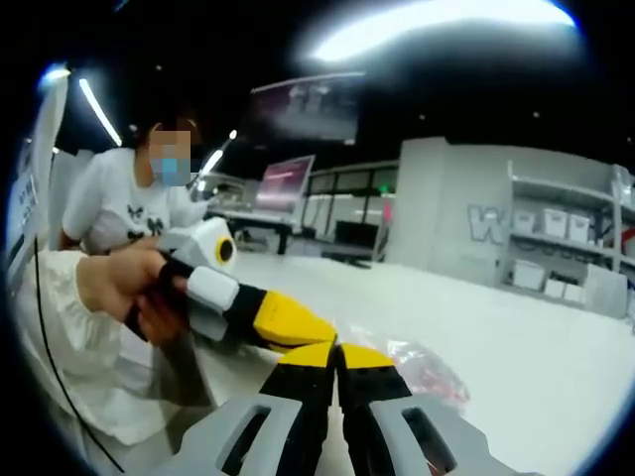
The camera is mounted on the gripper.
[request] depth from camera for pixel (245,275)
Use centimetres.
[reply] Pixel (245,275) appears at a camera distance of 40.9 centimetres.
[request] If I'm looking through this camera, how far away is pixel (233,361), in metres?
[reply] Pixel (233,361) has a depth from the camera of 0.137 metres.
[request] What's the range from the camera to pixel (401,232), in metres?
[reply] Looking through the camera, pixel (401,232) is about 2.877 metres away.
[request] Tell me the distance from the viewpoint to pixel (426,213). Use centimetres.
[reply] The camera sees pixel (426,213) at a depth of 266.1 centimetres.
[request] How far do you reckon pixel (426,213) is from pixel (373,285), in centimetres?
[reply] The vector from pixel (426,213) to pixel (373,285) has a length of 248.3 centimetres.
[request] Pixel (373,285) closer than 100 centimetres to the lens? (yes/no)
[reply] Yes
